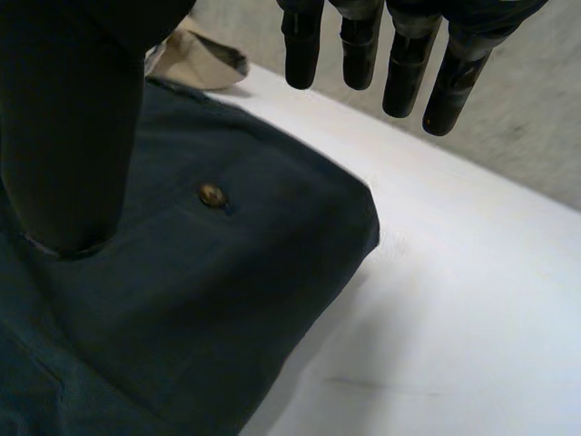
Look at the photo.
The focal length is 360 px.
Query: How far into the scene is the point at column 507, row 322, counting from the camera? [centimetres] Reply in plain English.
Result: The distance between the lens and the point at column 507, row 322 is 29.6 cm.
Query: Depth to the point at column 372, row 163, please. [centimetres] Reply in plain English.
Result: The depth of the point at column 372, row 163 is 50.3 cm.
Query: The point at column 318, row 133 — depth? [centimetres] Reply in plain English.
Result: The point at column 318, row 133 sits 54.4 cm from the camera.
